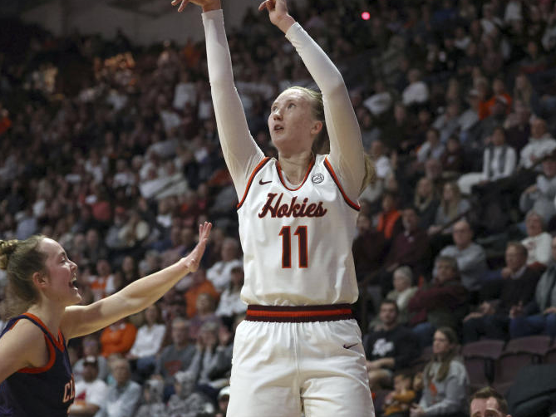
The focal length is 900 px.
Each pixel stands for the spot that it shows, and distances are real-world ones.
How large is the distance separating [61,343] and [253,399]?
956 mm

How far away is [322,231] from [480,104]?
27.3ft

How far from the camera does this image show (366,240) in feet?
32.2

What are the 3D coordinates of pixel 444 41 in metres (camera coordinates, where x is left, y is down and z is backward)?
(-2.34, -2.35, -12.86)

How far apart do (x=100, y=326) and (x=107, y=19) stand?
18.4 metres

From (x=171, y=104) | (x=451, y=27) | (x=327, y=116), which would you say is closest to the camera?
(x=327, y=116)

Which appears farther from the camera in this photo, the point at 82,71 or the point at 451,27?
the point at 82,71

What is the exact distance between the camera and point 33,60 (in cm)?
2074

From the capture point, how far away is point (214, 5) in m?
3.56

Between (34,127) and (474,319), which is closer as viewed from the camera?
(474,319)

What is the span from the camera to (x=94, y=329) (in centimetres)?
383

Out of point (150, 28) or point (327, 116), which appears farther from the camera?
point (150, 28)

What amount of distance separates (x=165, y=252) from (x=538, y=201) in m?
4.75

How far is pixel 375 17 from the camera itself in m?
14.9

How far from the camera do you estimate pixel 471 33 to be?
12573 mm

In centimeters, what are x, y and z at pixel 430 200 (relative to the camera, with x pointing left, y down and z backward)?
(-168, -9, -999)

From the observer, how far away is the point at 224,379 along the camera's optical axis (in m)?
8.89

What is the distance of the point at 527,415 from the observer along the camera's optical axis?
264 inches

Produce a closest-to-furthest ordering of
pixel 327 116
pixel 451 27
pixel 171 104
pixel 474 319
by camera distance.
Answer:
pixel 327 116 < pixel 474 319 < pixel 451 27 < pixel 171 104

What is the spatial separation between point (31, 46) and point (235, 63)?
25.6 feet

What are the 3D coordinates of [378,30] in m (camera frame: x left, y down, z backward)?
(-1.58, -2.81, -14.29)

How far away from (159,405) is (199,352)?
73 centimetres

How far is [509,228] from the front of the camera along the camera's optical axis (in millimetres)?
9482
